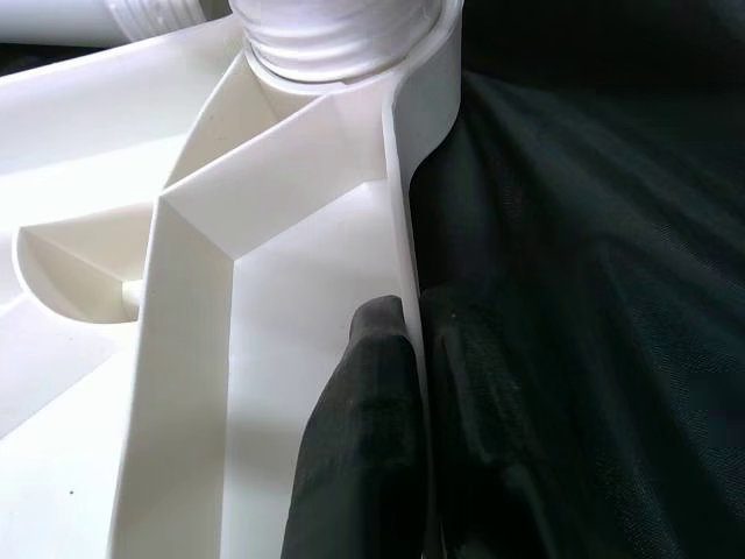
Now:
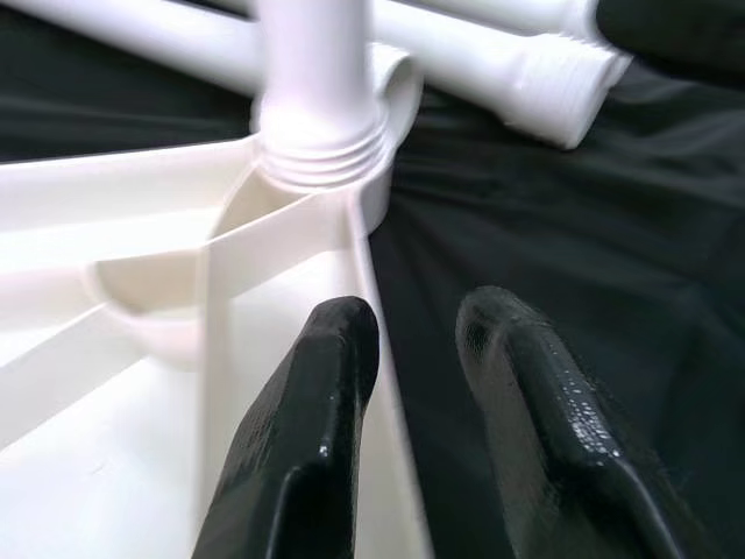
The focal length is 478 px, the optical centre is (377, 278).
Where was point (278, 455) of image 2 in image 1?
on the gripper
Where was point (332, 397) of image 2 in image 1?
on the gripper
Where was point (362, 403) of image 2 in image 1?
on the gripper
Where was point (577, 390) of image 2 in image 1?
on the gripper
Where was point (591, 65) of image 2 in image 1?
out of view
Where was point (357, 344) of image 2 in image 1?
on the gripper
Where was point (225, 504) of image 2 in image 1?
on the gripper
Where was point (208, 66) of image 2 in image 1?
out of view
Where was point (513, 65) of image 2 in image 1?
out of view
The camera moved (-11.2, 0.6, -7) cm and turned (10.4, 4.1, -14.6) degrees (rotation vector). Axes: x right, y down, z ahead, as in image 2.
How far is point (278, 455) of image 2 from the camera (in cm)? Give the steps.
In image 1: it moves with the camera, so can't triangulate
Depth by eye ≈ 5.7 cm
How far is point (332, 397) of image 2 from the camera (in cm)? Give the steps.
In image 1: it moves with the camera, so can't triangulate
Depth by eye ≈ 6.4 cm
